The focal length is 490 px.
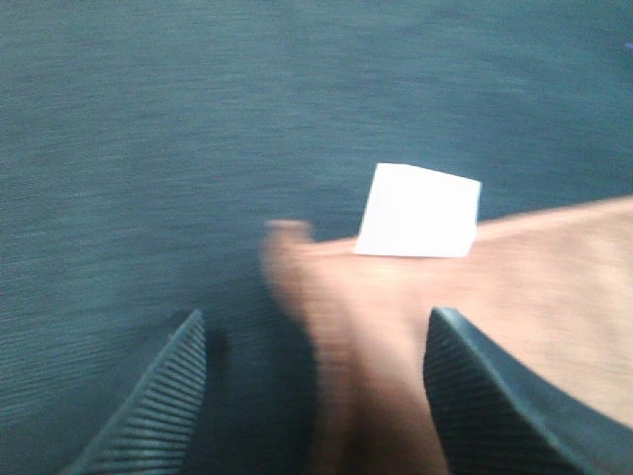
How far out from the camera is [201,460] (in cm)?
12.6

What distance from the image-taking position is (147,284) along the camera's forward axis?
0.520ft

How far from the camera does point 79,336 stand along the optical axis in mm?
147

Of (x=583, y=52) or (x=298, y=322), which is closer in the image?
(x=298, y=322)

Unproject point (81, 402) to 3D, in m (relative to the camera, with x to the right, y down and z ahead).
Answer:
(-0.036, 0.029, 0.077)

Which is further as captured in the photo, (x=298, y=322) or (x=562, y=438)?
(x=298, y=322)

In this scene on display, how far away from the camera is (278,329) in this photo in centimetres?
15.0

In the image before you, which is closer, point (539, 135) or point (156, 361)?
point (156, 361)

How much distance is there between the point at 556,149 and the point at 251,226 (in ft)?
0.422

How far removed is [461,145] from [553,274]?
0.063 m

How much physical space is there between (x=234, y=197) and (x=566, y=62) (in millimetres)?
175

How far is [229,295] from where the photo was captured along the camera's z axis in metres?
0.156

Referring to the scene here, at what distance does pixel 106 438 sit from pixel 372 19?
235 millimetres

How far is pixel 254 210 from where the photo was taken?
17.9 cm

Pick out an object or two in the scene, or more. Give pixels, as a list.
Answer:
- white tag [417, 210]

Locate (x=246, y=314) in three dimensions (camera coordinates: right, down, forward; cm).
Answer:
(-2.1, 3.1, 15.2)

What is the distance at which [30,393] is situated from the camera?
136 mm

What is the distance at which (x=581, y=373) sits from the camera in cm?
14.6
